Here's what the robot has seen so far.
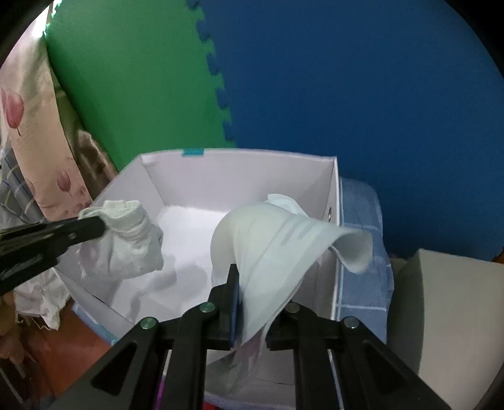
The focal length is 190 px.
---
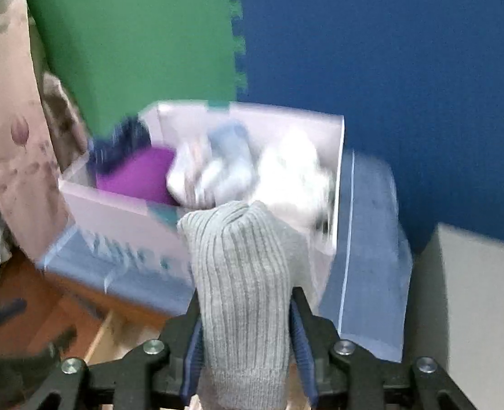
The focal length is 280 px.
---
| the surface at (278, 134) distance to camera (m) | 0.396 |
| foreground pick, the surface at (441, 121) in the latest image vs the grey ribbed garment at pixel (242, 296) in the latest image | grey ribbed garment at pixel (242, 296) in the latest image |
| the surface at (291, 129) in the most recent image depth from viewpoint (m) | 0.384 |
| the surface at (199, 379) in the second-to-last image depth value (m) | 0.041 |
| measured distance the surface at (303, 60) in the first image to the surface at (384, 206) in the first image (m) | 0.342 |
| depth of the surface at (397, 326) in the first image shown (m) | 0.240 |
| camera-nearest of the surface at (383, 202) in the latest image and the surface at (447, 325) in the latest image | surface at (447, 325) in the latest image |
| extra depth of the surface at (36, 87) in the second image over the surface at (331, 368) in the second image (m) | 0.454 |
